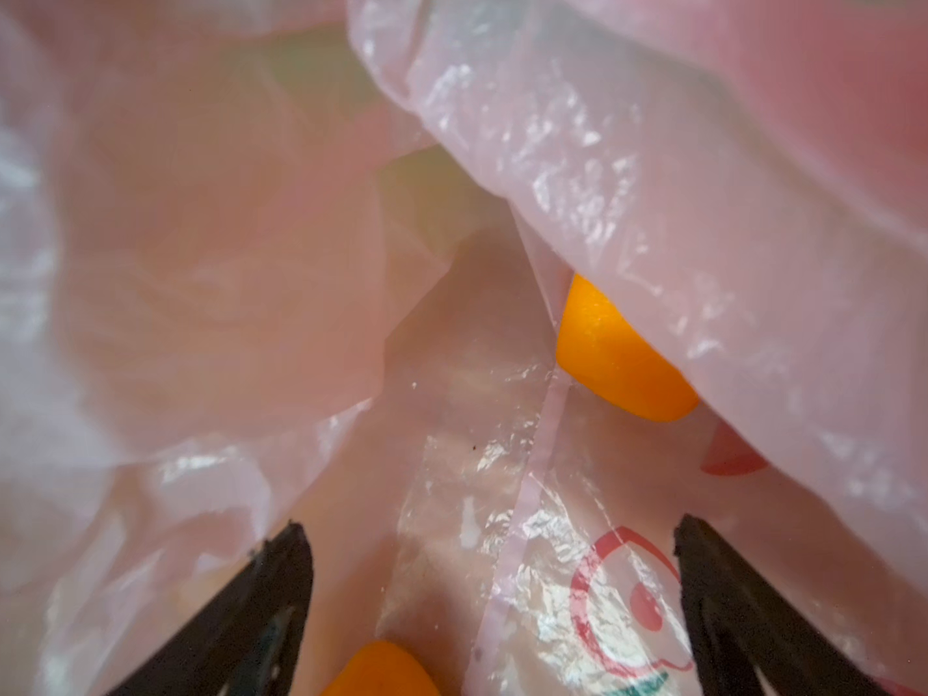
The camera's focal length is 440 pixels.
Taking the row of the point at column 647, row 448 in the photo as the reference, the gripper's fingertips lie below it.
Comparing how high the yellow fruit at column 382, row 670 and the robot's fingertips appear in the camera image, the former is lower.
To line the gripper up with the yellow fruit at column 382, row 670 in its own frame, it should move 4 cm to the left and 9 cm down.
